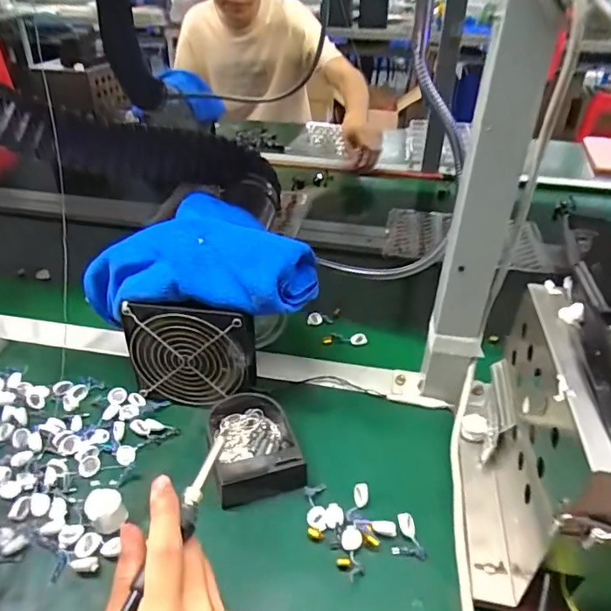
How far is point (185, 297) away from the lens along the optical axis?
1.504 ft

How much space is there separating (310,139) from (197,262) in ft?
3.079

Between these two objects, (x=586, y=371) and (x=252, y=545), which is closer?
(x=586, y=371)

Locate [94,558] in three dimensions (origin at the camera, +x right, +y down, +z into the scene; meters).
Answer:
(-0.161, 0.193, 0.390)

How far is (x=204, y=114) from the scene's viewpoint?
1182mm

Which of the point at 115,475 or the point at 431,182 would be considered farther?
the point at 431,182

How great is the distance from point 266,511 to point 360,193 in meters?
0.847

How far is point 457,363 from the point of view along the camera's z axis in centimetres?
51.8

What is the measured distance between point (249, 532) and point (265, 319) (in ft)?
0.836

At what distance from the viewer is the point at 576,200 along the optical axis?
1.045m

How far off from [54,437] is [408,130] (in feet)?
4.103

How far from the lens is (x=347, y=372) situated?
22.99 inches

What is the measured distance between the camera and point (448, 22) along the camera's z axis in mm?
977

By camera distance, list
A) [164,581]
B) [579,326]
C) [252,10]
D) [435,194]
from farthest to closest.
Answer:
[252,10] > [435,194] > [579,326] > [164,581]

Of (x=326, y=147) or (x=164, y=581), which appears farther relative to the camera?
(x=326, y=147)

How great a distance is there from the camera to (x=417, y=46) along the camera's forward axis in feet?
1.406

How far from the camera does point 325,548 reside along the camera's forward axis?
0.408 metres

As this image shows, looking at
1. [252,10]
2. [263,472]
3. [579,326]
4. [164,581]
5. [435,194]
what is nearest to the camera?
[164,581]

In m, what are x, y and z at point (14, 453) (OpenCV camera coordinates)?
(-0.268, 0.137, 0.472)

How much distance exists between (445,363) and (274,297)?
190 millimetres

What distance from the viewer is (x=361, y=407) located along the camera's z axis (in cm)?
54.2

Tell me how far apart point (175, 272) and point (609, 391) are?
1.149 ft

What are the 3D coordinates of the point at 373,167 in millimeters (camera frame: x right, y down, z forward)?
(146, -296, 1100)
